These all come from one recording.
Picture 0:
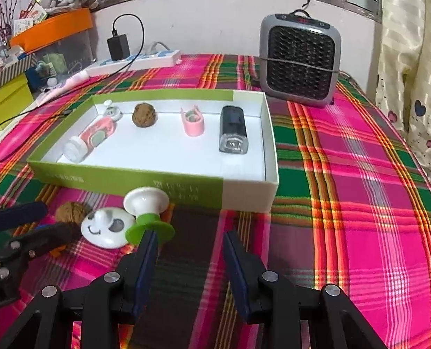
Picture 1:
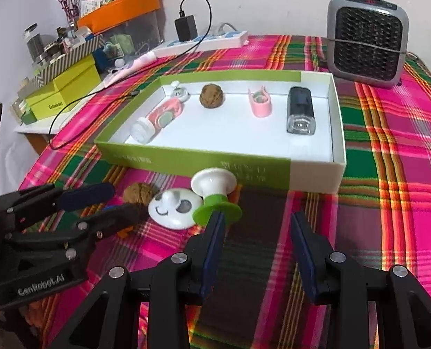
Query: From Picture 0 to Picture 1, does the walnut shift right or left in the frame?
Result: Right.
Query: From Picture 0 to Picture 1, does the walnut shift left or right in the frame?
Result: Right.
